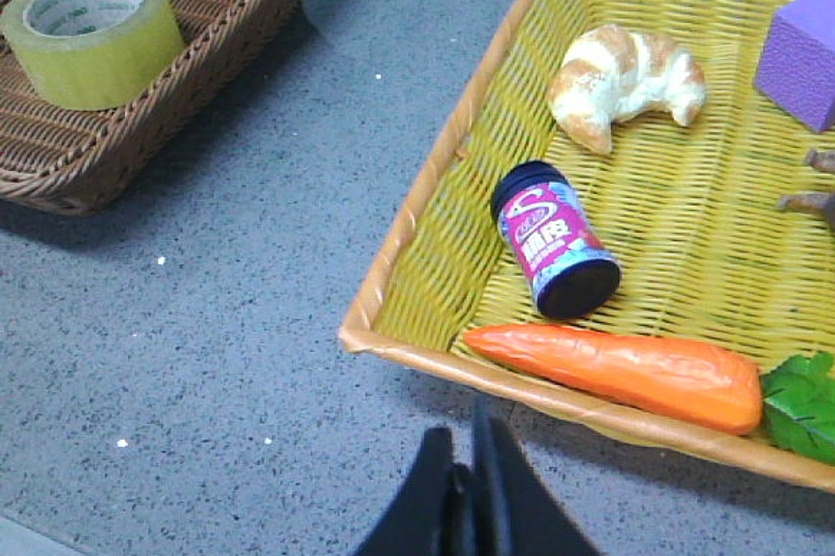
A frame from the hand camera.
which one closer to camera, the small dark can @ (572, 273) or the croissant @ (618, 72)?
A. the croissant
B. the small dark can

B

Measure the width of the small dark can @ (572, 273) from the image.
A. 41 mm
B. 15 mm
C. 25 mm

A

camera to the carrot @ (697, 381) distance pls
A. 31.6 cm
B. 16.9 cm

A

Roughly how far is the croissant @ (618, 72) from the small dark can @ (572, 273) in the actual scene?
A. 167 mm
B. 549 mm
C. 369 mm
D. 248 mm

A

